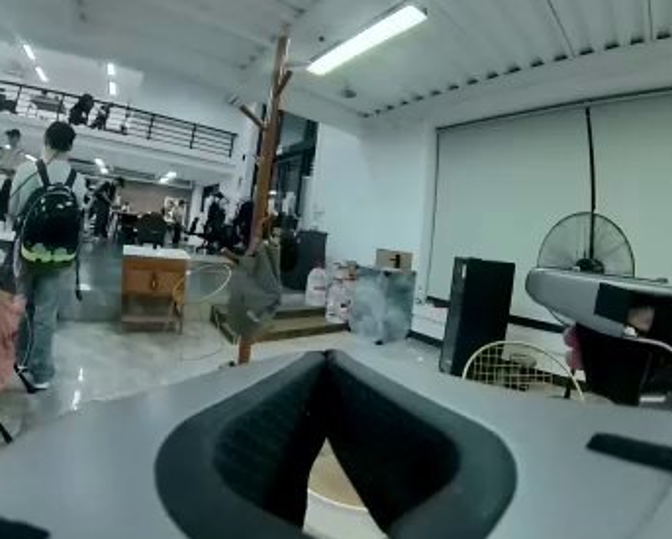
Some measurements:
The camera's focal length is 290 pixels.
(1) Who is nearer to the camera, the bag @ x=257, y=291 or pixel x=373, y=257?
A. pixel x=373, y=257
B. the bag @ x=257, y=291
Solution: B
(2) Pixel x=406, y=34 is how far from the camera?
A. 2.4m
B. 6.2m
C. 3.9m
Solution: A
(3) At what distance from the camera does pixel x=124, y=12 appear?
A. 0.9m
B. 0.4m
C. 1.9m
D. 4.1m
Solution: C
(4) Depth reading at pixel x=136, y=187?
A. 2.9m
B. 6.4m
C. 2.0m
D. 4.3m
Solution: D
